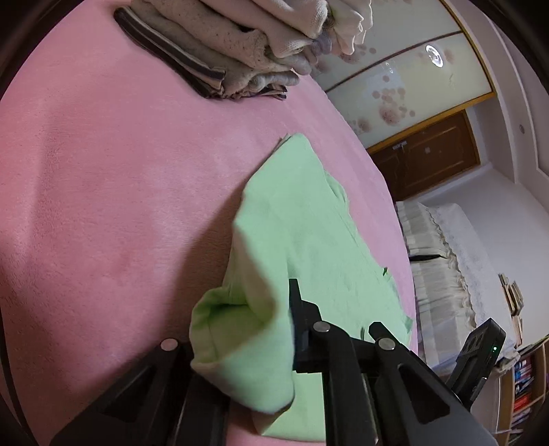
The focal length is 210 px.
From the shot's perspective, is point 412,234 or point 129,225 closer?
point 129,225

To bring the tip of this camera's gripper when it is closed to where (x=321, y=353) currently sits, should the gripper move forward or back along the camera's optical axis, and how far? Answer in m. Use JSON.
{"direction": "back", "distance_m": 0.061}

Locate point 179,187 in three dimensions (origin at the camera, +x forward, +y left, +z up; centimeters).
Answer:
(11.6, 5.6, 2.7)

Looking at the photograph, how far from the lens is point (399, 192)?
8.731 ft

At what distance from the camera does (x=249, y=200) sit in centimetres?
14.5

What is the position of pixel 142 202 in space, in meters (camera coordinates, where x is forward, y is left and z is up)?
(0.094, 0.068, 0.016)

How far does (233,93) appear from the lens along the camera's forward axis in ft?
0.692

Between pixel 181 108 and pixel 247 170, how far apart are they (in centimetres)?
7.9

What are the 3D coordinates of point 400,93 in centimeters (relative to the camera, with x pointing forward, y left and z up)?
(139.6, -119.2, 129.9)

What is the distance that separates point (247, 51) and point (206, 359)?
22.6 centimetres

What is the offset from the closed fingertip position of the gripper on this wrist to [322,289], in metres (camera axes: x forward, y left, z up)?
(0.051, -0.044, -0.016)

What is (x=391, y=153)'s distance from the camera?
2.353 m

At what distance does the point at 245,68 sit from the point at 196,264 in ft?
0.635

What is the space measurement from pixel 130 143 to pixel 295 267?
14.6cm

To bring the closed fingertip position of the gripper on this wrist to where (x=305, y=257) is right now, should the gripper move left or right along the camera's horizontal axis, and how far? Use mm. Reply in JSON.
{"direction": "right", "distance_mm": 28}

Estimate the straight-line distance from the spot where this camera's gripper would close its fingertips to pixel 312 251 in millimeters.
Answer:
71

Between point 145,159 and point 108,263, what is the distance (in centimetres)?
6.6

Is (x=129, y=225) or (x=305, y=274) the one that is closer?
(x=129, y=225)

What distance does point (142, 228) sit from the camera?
0.090 metres

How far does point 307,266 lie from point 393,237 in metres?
0.619

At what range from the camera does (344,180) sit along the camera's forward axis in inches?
15.71

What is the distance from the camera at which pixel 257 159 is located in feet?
0.621

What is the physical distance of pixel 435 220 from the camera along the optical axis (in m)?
1.467

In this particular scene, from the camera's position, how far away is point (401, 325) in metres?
0.355

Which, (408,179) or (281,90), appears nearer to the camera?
(281,90)

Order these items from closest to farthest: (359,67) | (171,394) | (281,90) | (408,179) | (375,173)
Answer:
(171,394) → (281,90) → (375,173) → (359,67) → (408,179)

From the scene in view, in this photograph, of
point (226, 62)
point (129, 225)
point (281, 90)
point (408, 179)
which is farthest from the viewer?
point (408, 179)
